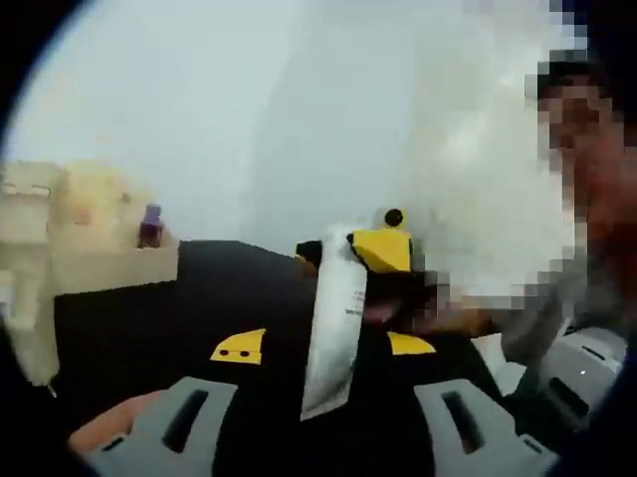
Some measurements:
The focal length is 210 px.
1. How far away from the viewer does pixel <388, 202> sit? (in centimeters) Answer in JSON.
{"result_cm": 54.7}
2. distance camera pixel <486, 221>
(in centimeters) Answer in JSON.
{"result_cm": 45.3}
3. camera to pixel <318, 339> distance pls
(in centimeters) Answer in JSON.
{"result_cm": 9.8}
